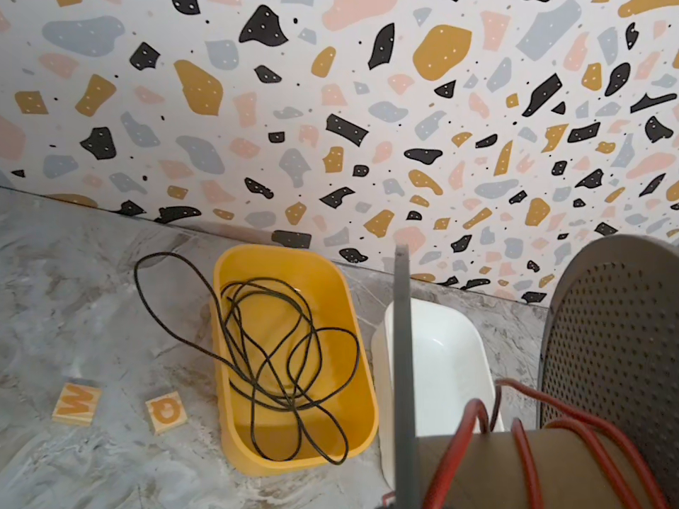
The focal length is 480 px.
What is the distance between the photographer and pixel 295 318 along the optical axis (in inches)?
24.59

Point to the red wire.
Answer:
[534,498]

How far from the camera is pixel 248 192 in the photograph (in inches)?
25.04

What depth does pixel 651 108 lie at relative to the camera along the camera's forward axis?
58.2 centimetres

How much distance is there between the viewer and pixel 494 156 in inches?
24.54

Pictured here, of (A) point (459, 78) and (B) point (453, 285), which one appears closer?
(A) point (459, 78)

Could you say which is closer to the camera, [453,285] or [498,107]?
[498,107]

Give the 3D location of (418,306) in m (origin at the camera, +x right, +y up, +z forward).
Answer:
(0.115, -0.070, 0.658)

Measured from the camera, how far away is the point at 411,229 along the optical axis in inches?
28.37

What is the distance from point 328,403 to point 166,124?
340 millimetres

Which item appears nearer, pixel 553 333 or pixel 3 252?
pixel 553 333

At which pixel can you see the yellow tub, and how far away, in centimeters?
(282, 438), 53.1 centimeters

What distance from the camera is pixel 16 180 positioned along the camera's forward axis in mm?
591

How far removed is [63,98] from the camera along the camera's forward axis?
52.1 centimetres

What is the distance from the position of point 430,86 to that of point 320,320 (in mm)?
305

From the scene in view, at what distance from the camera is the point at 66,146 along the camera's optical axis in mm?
563

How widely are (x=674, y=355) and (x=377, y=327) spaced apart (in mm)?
541

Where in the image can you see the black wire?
(263,349)

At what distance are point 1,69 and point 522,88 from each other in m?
0.521

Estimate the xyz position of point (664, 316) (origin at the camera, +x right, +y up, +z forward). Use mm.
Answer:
(74, -13, 97)
